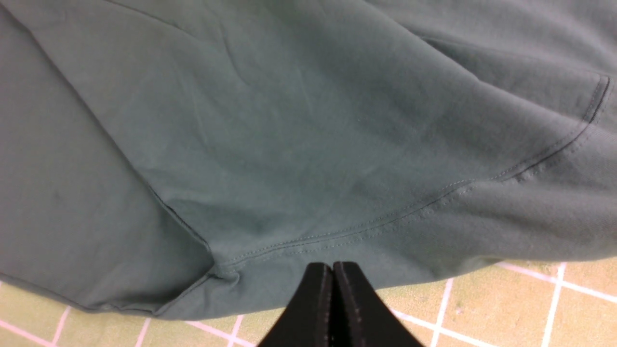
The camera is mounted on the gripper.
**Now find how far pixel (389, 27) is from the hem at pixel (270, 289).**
That's roughly 0.163m.

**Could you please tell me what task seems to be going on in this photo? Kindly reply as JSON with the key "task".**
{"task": "handling or folding a piece of fabric"}

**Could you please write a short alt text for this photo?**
A dark grey-green garment with a stitched seam lies rumpled on a beige tiled surface.

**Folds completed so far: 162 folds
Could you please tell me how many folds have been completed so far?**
So far, 162 folds have been completed.

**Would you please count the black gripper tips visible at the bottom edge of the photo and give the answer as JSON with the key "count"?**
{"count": 2}

